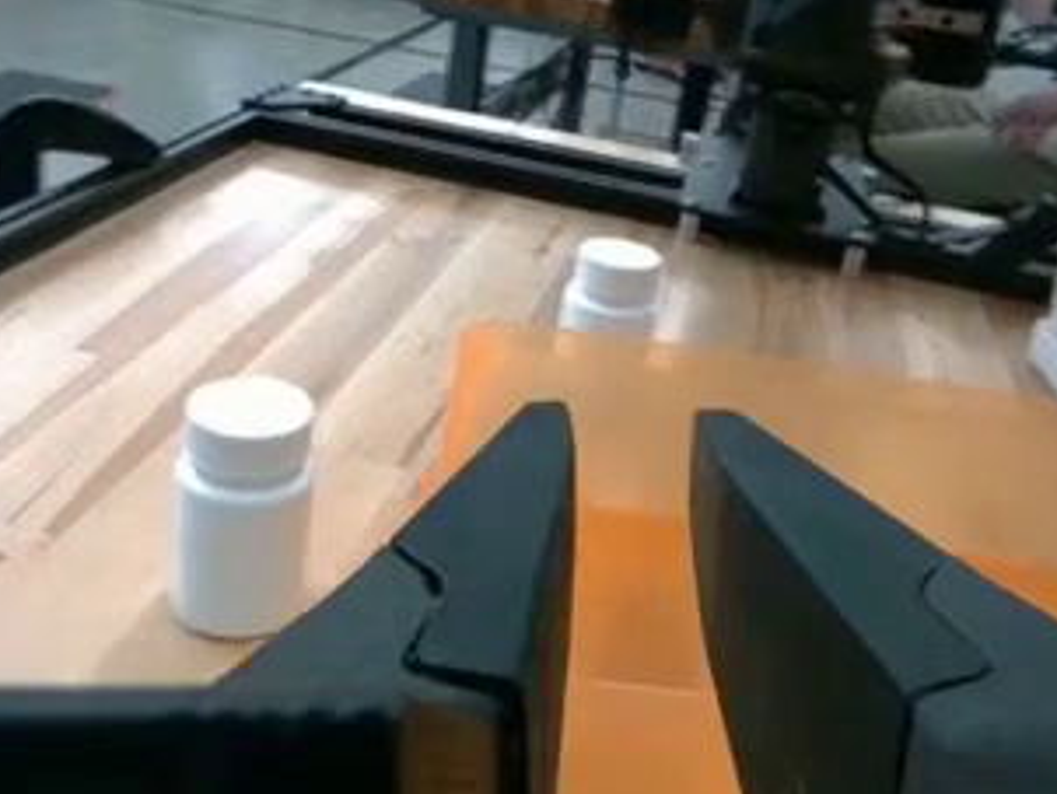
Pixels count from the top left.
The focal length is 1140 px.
To fit around the bottle at x=246, y=417, the fingers should spread 0.039 metres.
In camera coordinates, the bottle at x=246, y=417 has a depth of 0.322 metres.
The maximum extent of the bottle at x=246, y=417 is roughly 0.078 metres.
